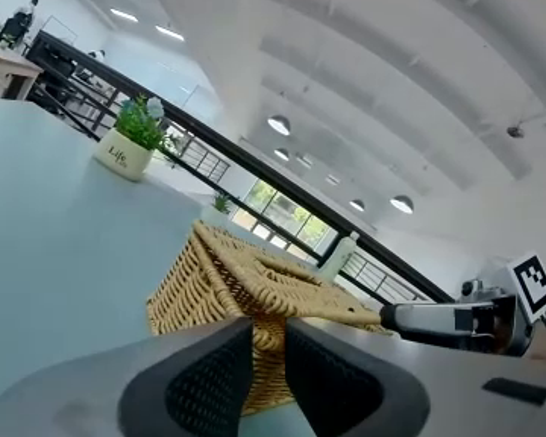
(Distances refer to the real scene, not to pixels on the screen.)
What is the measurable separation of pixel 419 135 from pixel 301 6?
3.05 metres

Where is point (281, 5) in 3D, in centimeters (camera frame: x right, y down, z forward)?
(16.6, -343.5, 286.0)

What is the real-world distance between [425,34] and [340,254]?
319.1 centimetres

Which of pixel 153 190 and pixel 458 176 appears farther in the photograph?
pixel 458 176

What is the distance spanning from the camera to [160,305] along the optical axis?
0.17m

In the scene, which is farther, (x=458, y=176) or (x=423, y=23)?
(x=458, y=176)

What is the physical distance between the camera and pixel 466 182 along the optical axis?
3.90 meters

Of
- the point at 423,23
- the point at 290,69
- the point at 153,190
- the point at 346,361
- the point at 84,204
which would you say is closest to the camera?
the point at 346,361

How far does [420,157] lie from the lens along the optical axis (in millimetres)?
4194

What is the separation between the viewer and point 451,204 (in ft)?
14.93

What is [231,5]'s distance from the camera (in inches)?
105.93

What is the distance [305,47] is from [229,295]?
182.43 inches

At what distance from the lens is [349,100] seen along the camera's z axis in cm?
411.7

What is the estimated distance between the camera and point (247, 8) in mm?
2997

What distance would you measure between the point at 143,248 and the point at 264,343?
0.753ft

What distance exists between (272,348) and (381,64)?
13.466 ft

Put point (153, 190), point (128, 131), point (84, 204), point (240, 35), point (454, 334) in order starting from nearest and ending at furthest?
point (454, 334) < point (84, 204) < point (128, 131) < point (153, 190) < point (240, 35)

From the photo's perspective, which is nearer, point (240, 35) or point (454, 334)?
point (454, 334)

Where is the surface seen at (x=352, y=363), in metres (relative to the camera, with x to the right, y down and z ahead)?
(0.027, 0.049, 0.069)

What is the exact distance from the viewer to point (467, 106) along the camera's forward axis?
2574 mm

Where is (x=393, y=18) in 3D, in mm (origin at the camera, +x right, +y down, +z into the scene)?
(1574, -2523, 2154)

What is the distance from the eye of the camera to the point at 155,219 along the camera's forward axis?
0.38 metres

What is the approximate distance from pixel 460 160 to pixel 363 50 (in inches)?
104.16
